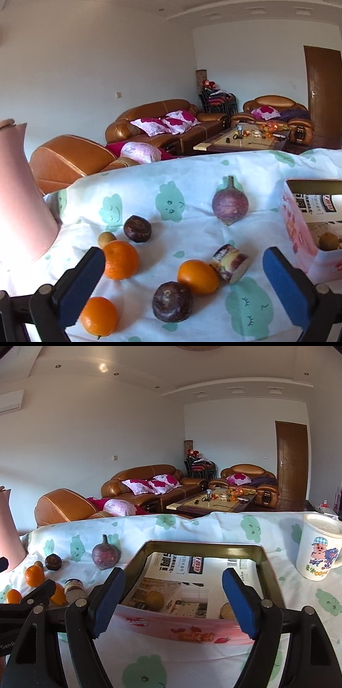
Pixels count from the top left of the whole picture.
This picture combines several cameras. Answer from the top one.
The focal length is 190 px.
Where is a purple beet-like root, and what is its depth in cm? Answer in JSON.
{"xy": [229, 204], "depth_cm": 23.8}
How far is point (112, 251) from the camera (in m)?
0.19
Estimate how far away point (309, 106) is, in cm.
317.6
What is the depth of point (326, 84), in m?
2.70
